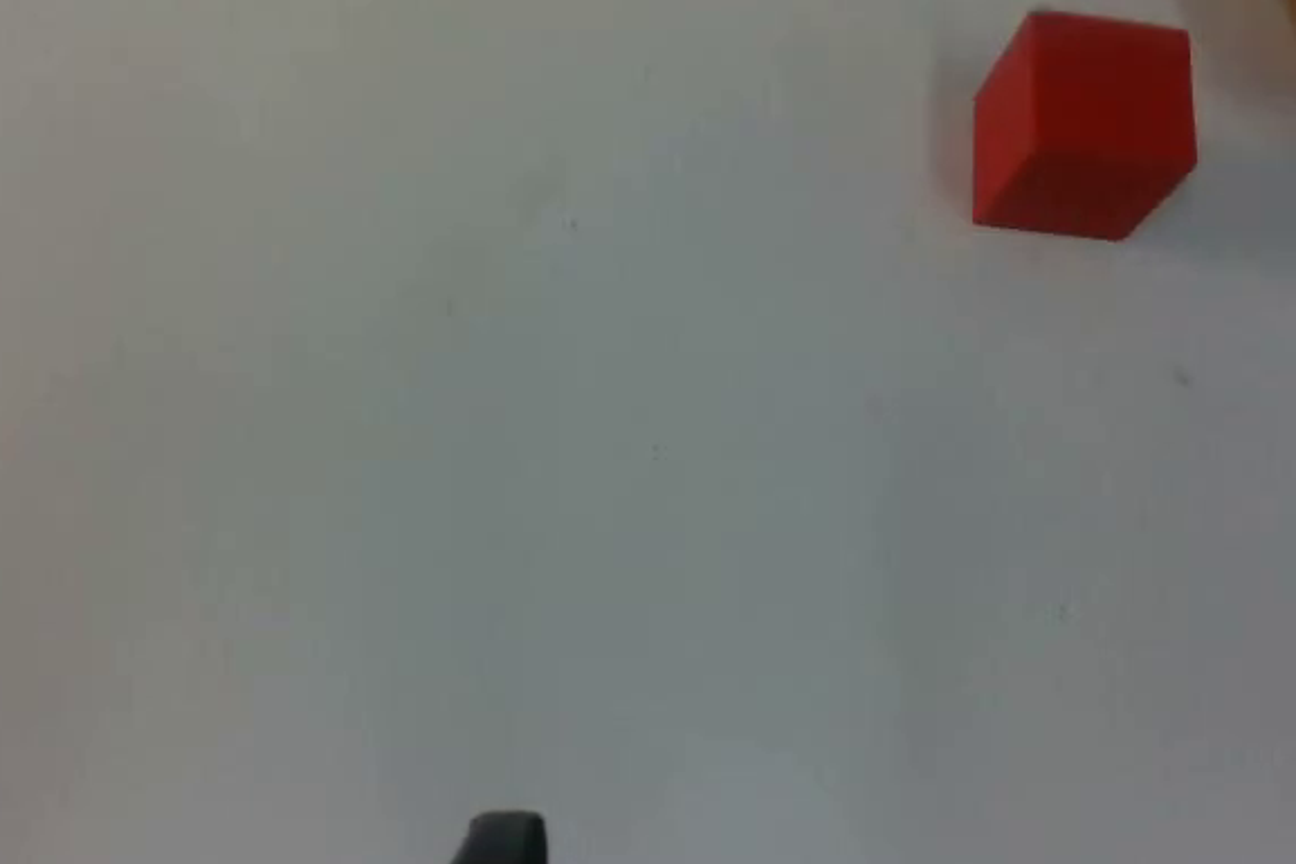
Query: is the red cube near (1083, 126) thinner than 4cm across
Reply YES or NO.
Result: NO
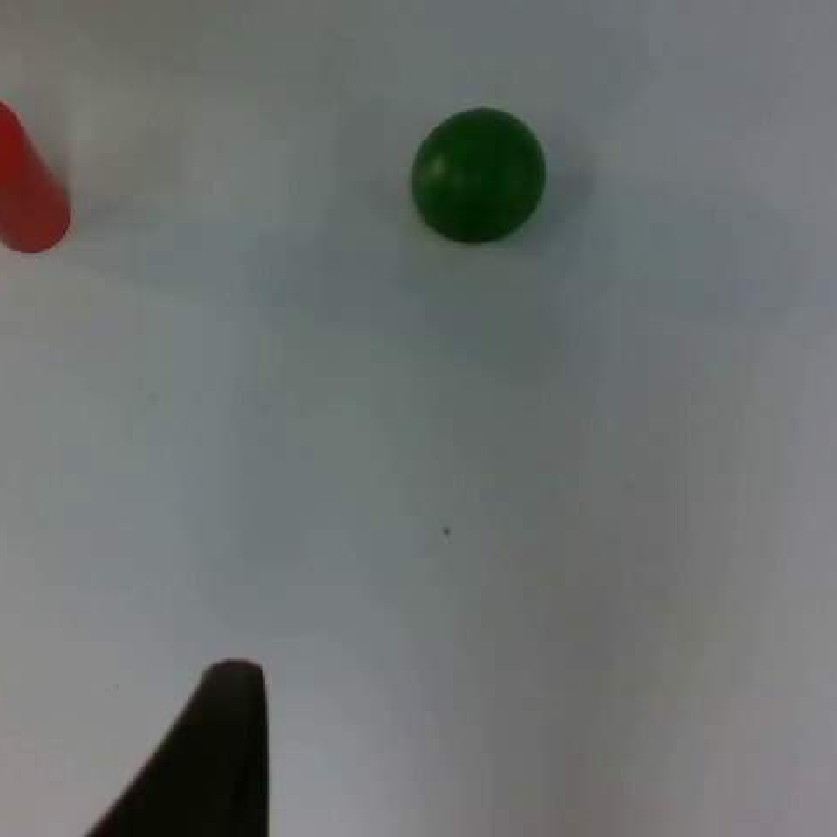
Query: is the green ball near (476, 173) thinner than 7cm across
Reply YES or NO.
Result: YES
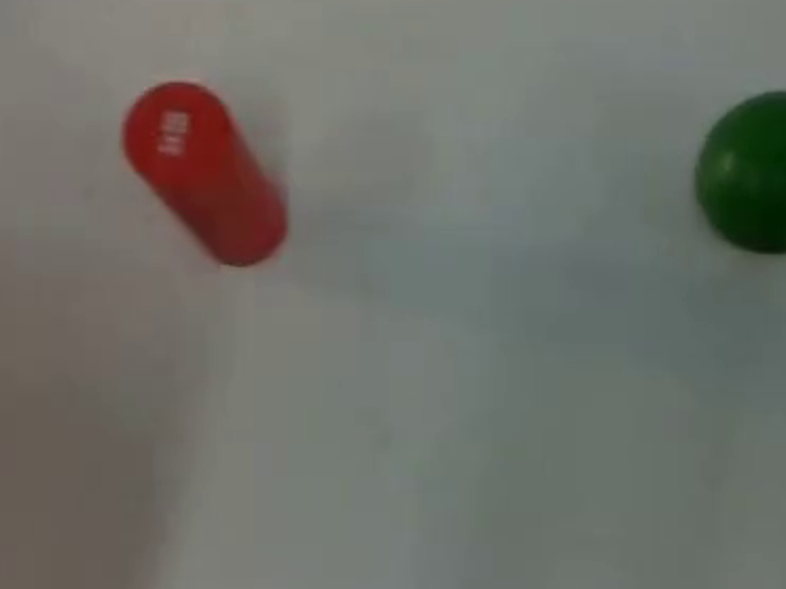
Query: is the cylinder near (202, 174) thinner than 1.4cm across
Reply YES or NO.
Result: NO
